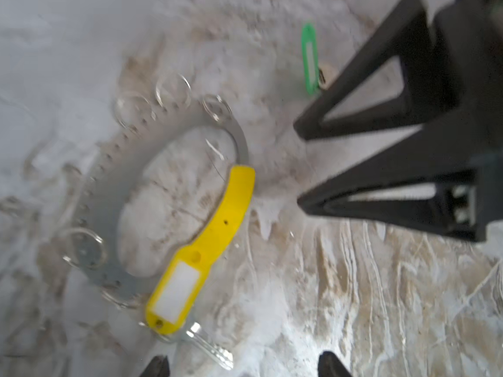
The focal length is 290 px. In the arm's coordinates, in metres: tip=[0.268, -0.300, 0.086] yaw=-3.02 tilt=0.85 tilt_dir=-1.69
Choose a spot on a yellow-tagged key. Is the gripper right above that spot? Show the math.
Yellow-tagged key: at (211, 349)
Where the gripper would land: (200, 352)
Gap right in the image: about 0.006 m
Gap up in the image: about 0.001 m
Image right, in the arm's axes = (cos(yaw), sin(yaw)) = (cos(-3.02), sin(-3.02)) = (-0.993, -0.121)
Image up, in the arm's axes = (-sin(yaw), cos(yaw)) = (0.121, -0.993)
Move = gap right * image right + gap up * image up = 0.006 * (-0.993, -0.121) + 0.001 * (0.121, -0.993) = (-0.006, -0.002) m
Goal = tip + move = (0.268, -0.300) + (-0.006, -0.002) = (0.262, -0.302) m
Distance to move = sqrt((-0.006)^2 + (-0.002)^2) = 0.006 m
Lined up (within 0.02 m)? 0.006 < 0.02, so yes
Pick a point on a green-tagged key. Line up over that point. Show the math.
Green-tagged key: at (309, 57)
Where the gripper would land: (200, 352)
Gap right in the image: about 0.072 m
Gap up in the image: about 0.194 m
Image right, in the arm's axes = (cos(yaw), sin(yaw)) = (cos(-3.02), sin(-3.02)) = (-0.993, -0.121)
Image up, in the arm's axes = (-sin(yaw), cos(yaw)) = (0.121, -0.993)
Move = gap right * image right + gap up * image up = 0.072 * (-0.993, -0.121) + 0.194 * (0.121, -0.993) = (-0.048, -0.201) m
Goal = tip + move = (0.268, -0.300) + (-0.048, -0.201) = (0.220, -0.501) m
Distance to move = sqrt((-0.048)^2 + (-0.201)^2) = 0.207 m
Already lined up (within 0.02 m)? 0.207 >= 0.02, so no
